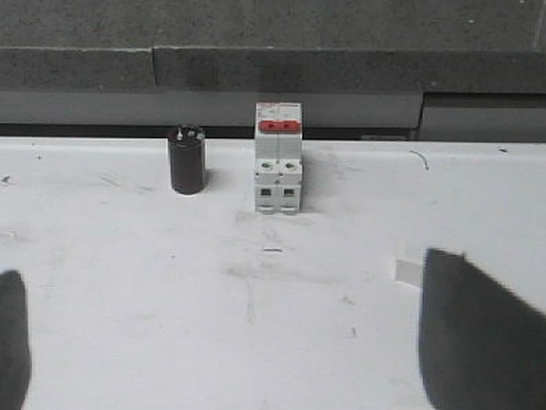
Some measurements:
To approach the breaker from the side facing the black cylinder at pixel (x=185, y=137), do I come in from the right or left, in the camera view? left
In a copy of this image mirrored left-to-right, is the breaker to the right or left of the black cylinder at pixel (x=185, y=137)? left
